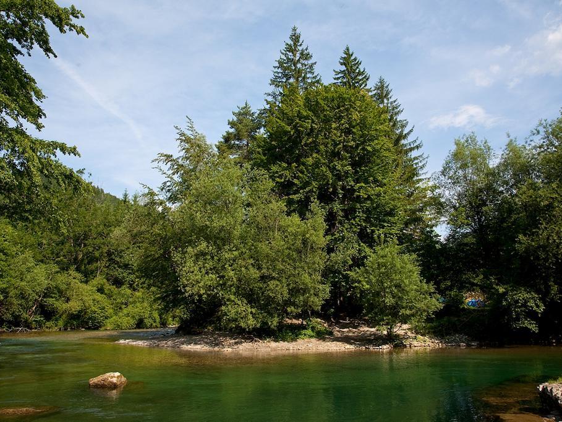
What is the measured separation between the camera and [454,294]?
36.1m

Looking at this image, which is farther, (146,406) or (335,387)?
(335,387)

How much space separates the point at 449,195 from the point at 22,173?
33.4 metres

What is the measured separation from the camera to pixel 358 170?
37.5m

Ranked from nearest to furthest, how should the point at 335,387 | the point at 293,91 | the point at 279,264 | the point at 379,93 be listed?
the point at 335,387
the point at 279,264
the point at 293,91
the point at 379,93

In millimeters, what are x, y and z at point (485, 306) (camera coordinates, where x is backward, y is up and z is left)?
(-34142, -7664, -16417)

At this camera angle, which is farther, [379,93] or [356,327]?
[379,93]

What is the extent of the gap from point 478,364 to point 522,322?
349 inches

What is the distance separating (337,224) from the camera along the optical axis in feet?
118

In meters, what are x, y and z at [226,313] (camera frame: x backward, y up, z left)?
(-28.91, -7.04, 3.75)

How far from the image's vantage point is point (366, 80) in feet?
151

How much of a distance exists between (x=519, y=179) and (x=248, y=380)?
92.5 ft

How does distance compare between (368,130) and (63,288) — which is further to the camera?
(63,288)

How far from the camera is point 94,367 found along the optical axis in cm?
2087

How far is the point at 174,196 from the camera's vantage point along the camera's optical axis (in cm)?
3507

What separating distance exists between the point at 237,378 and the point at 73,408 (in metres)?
7.01

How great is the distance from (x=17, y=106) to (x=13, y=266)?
34.5 metres

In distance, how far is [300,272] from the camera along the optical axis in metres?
29.5

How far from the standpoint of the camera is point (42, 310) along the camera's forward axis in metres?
48.0

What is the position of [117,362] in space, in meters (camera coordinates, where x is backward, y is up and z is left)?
(-22.58, -8.17, 8.83)

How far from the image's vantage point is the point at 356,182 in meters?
37.6

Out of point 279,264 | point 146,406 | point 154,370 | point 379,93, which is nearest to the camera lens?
point 146,406

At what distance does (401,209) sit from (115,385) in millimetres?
27756
